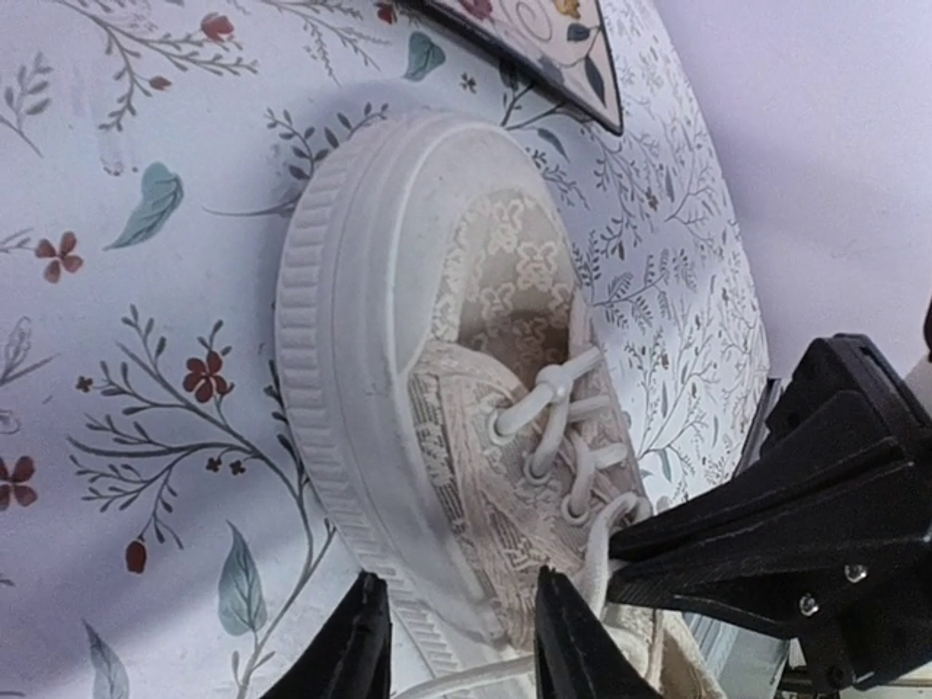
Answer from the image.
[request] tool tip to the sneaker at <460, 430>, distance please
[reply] Around 37 mm, I'd say.
